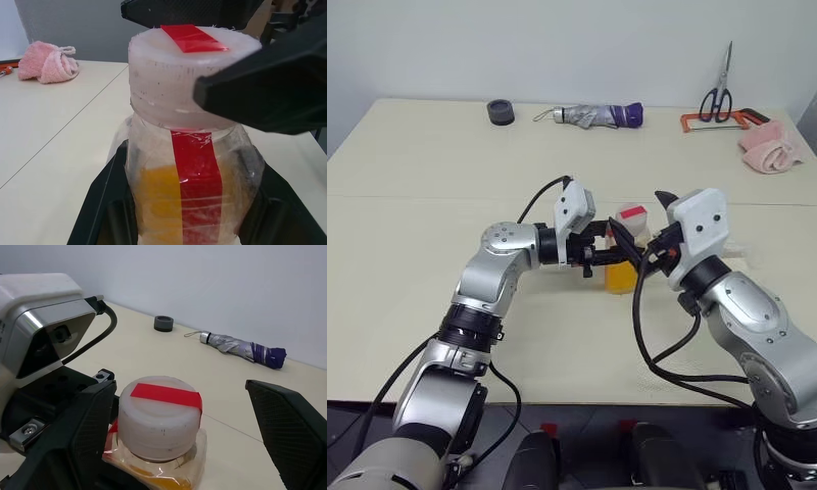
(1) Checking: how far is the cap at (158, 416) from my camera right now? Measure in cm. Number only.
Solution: 9.3
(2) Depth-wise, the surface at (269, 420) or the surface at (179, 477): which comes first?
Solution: surface at (269, 420)
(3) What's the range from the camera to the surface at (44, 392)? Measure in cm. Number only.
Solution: 12.4
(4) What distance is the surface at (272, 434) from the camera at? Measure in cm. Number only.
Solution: 8.0
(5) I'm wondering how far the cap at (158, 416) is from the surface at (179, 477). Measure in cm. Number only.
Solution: 3.7
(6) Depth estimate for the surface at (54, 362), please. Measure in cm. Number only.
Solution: 12.2
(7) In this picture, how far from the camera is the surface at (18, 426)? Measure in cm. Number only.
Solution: 11.3
